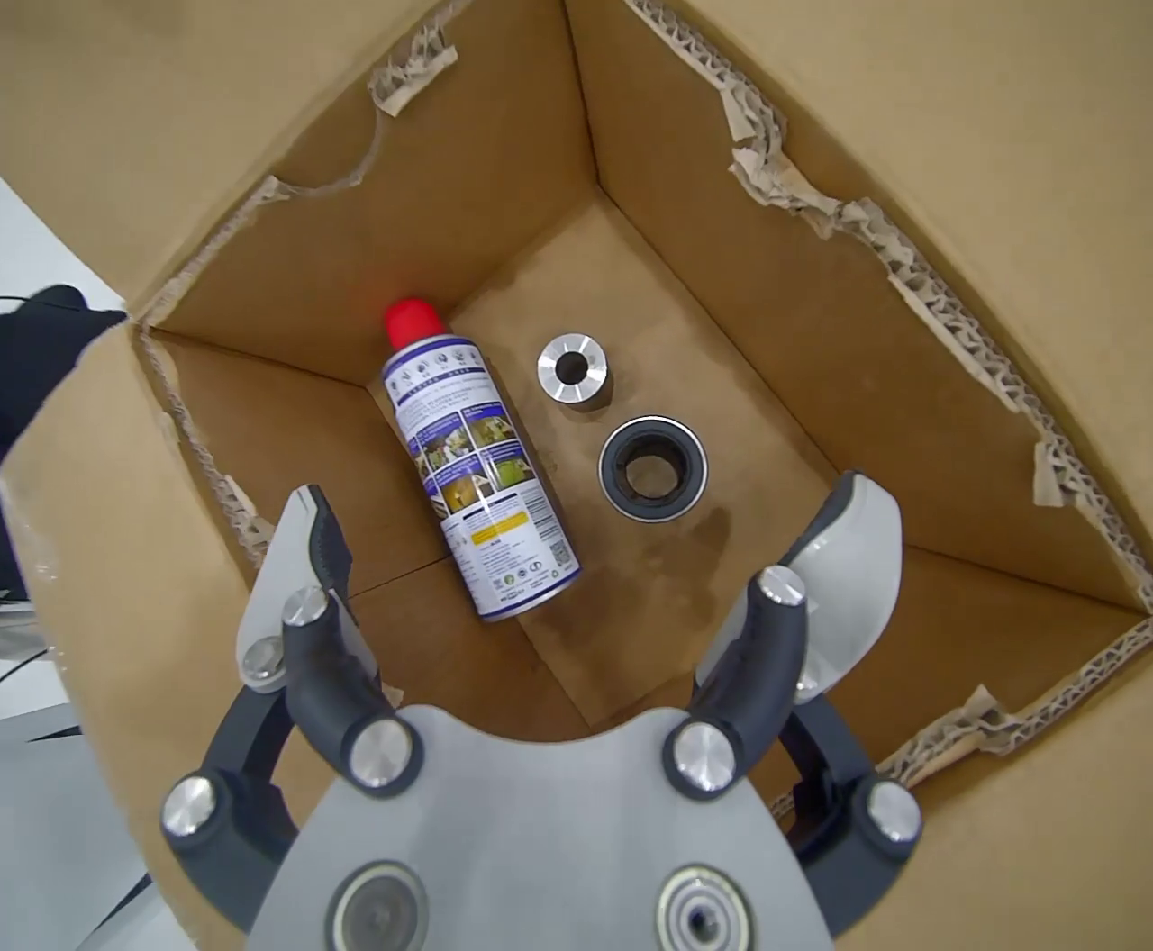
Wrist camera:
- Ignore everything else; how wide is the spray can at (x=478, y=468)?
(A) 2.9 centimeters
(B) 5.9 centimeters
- (B) 5.9 centimeters
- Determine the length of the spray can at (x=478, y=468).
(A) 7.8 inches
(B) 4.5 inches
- (A) 7.8 inches
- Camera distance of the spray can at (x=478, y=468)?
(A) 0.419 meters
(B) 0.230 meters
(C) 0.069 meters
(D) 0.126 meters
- (B) 0.230 meters
